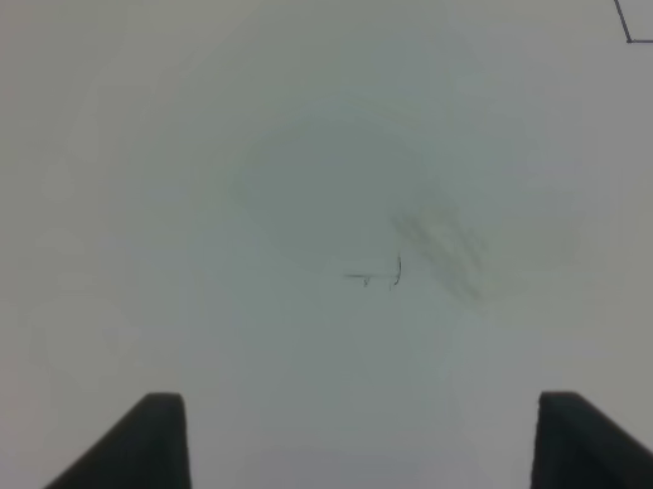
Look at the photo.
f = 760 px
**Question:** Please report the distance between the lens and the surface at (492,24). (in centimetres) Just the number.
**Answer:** 53.9

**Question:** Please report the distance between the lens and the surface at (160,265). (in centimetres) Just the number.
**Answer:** 41.7

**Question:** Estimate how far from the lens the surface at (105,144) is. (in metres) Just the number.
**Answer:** 0.467

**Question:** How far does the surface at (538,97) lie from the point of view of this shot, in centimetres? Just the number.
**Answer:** 49.5

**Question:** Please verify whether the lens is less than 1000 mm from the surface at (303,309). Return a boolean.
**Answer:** True

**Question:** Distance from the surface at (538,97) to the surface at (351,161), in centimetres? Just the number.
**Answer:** 13.5

